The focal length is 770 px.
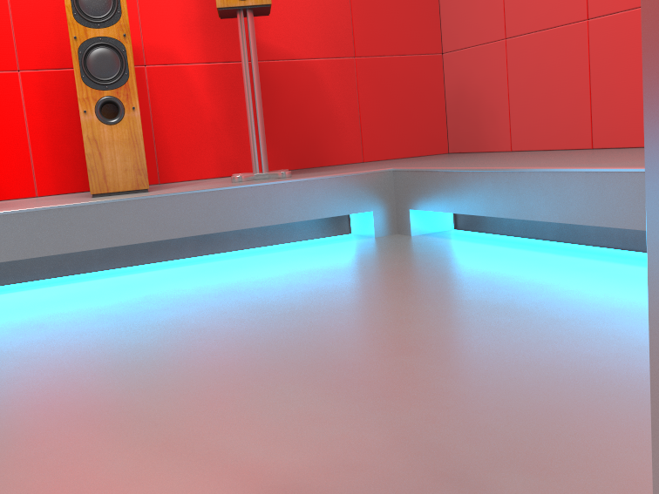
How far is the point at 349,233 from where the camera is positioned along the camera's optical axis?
309 cm

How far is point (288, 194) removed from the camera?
9.02ft

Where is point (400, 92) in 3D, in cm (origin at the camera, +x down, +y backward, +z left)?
(-76, -381, -35)

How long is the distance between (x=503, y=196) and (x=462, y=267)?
325 millimetres

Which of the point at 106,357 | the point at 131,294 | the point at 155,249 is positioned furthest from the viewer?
the point at 155,249

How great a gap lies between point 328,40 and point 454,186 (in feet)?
4.46

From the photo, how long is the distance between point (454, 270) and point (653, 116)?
164 centimetres

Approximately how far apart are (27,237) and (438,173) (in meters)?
1.35

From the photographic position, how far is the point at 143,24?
10.7 ft

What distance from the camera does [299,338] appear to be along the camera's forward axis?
5.06ft

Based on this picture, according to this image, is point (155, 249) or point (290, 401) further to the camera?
point (155, 249)

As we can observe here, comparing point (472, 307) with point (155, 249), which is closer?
point (472, 307)

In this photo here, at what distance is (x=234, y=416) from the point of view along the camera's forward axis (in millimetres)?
1131

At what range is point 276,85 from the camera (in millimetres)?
3529

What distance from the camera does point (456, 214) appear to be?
2938 mm

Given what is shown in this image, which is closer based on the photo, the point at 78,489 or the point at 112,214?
the point at 78,489

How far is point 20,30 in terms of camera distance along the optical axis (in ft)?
10.0

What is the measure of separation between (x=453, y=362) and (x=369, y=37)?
2692 millimetres

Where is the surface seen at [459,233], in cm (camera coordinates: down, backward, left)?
(-5, -282, -48)

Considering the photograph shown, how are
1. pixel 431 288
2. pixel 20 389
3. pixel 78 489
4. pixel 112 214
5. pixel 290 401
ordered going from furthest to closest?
pixel 112 214, pixel 431 288, pixel 20 389, pixel 290 401, pixel 78 489

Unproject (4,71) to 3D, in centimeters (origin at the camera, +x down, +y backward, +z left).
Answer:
(-69, -304, 127)

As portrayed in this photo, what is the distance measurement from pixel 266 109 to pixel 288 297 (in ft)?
5.74

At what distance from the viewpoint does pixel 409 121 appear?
3850 mm
